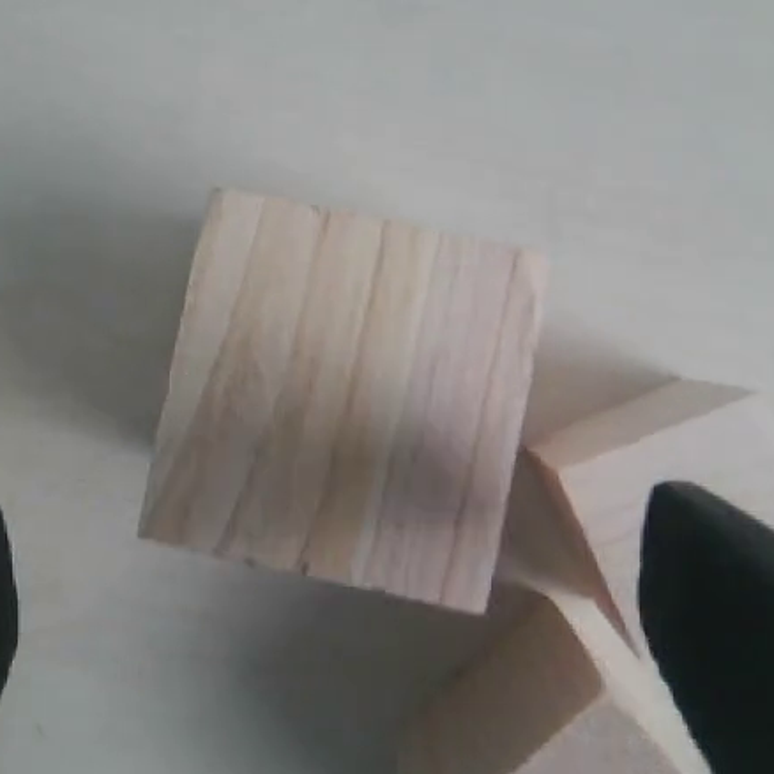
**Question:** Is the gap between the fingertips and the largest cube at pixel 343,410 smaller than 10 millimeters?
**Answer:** No.

